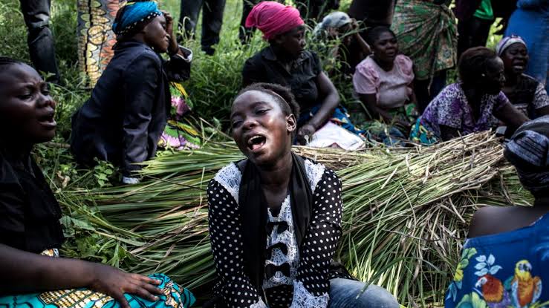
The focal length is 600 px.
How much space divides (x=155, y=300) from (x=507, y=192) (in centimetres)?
184

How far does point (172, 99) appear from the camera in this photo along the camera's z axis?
3992 mm

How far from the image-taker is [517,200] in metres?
2.95

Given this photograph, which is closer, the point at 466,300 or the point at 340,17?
the point at 466,300

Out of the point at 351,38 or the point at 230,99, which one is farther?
the point at 351,38

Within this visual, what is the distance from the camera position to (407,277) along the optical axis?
2.54 m

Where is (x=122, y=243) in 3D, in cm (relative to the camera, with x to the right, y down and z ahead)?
(-73, 43, 287)

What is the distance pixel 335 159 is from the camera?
337cm

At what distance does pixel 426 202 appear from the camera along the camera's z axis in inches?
111

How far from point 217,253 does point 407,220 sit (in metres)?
0.99

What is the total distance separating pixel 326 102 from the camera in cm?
432

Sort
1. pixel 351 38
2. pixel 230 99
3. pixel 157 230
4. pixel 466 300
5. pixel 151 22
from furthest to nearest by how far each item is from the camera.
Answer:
pixel 351 38 > pixel 230 99 > pixel 151 22 > pixel 157 230 > pixel 466 300

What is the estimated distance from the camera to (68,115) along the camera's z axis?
409 centimetres

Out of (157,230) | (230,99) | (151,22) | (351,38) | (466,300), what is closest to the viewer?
(466,300)

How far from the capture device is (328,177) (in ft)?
7.71

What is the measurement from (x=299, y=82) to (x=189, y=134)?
85 cm

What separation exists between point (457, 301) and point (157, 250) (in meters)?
1.49

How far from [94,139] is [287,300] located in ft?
5.54

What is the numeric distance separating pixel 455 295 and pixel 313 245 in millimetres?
561

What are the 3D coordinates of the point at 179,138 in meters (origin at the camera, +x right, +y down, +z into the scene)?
(-0.61, -0.10, 3.88)

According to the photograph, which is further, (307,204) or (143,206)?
(143,206)

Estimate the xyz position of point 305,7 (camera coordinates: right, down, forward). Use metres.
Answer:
(0.28, -1.30, 5.34)

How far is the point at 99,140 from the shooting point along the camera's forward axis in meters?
3.44
